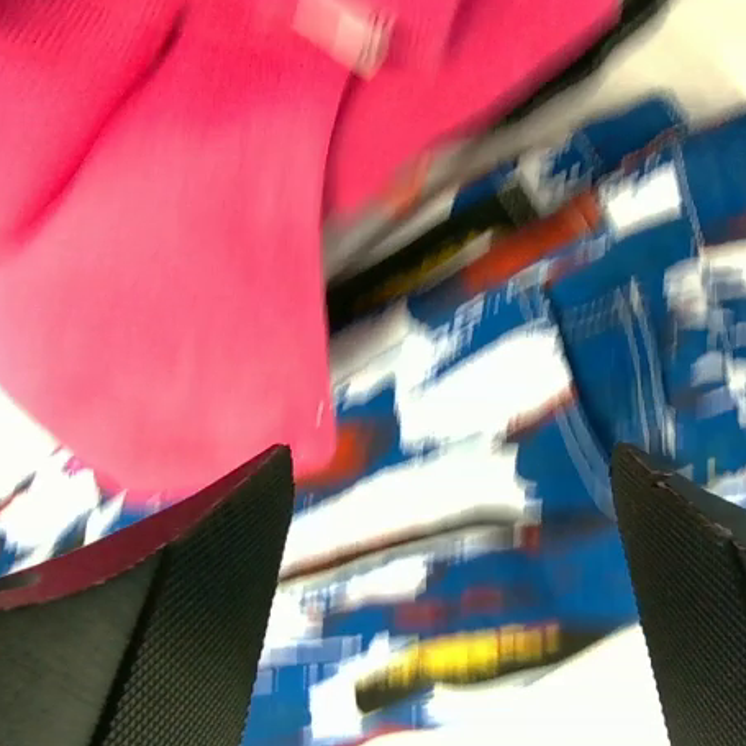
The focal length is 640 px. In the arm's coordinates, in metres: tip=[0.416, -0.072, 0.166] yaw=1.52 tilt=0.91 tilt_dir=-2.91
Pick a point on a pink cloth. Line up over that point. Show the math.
Pink cloth: pixel (151, 223)
Spot straight below the gripper: (560, 418)
Offset right in the image ≈ -0.072 m
Offset up in the image ≈ 0.057 m
Image right, in the arm's axes = (cos(yaw), sin(yaw)) = (cos(1.52), sin(1.52)) = (0.051, 0.999)
Image up, in the arm's axes = (-sin(yaw), cos(yaw)) = (-0.999, 0.051)
Move = offset right × image right + offset up × image up = -0.072 × (0.051, 0.999) + 0.057 × (-0.999, 0.051) = (-0.061, -0.069) m
Target = tip + move = (0.416, -0.072) + (-0.061, -0.069) = (0.355, -0.141) m
Distance to move = √((-0.061)² + (-0.069)²) = 0.092 m
Already lined up (within 0.02 m)? 0.092 ≥ 0.02, so no
